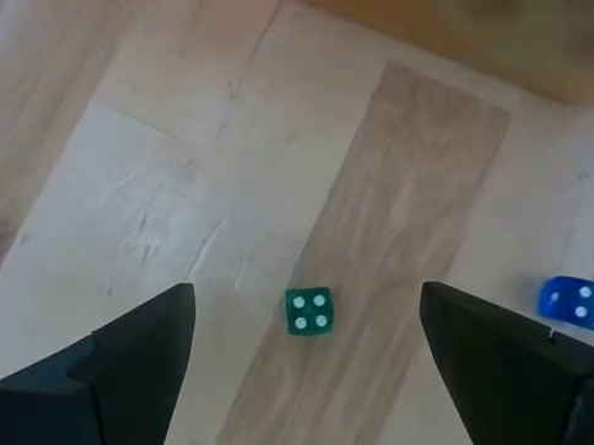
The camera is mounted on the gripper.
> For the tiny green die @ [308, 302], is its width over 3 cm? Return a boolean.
False
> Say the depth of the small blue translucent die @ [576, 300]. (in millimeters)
116 mm
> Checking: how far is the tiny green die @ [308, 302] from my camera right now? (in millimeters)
117 mm
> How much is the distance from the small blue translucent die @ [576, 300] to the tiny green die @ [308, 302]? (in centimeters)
7.8 cm
